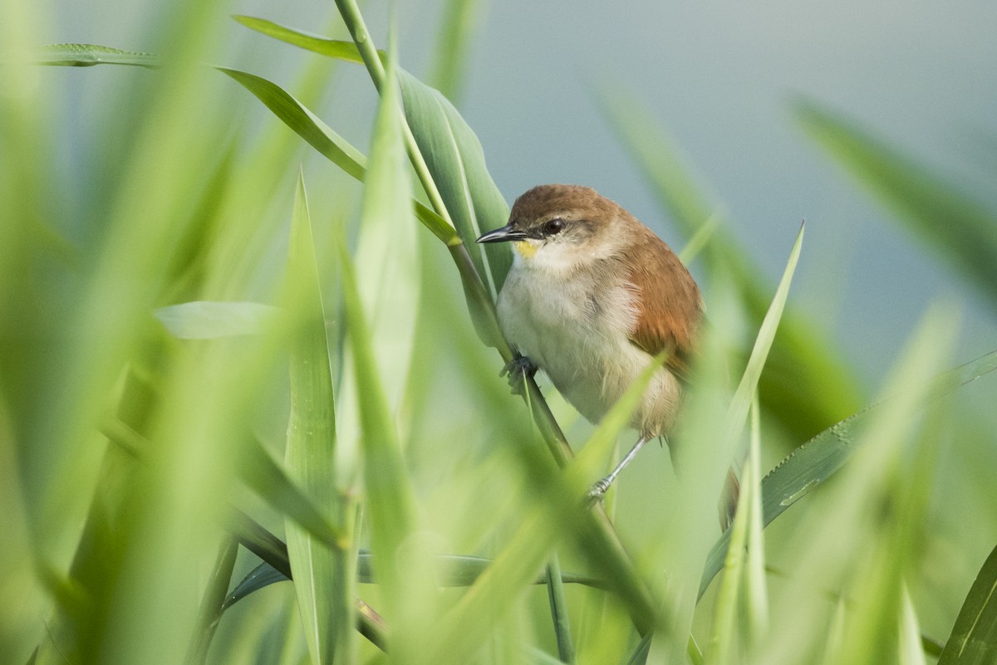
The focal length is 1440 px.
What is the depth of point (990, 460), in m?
0.425
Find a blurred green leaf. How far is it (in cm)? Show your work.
Position in the image: (365, 574)
Endpoints: (228, 594), (602, 583)
Apparent span = √((602 − 228)² + (594 − 583)²) = 374 px
Real span ≈ 10.0 cm
Depth = focal length × real span / apparent span = 1440 × 10.0 / 374 = 38.5 cm
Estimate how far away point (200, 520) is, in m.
0.328
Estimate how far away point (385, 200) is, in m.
0.349
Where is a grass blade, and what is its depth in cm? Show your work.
Position in the image: (375, 408)
Endpoints: (390, 61), (403, 651)
Apparent span = √((403 − 390)² + (651 − 61)²) = 590 px
Real span ≈ 13.3 cm
Depth = focal length × real span / apparent span = 1440 × 13.3 / 590 = 32.5 cm
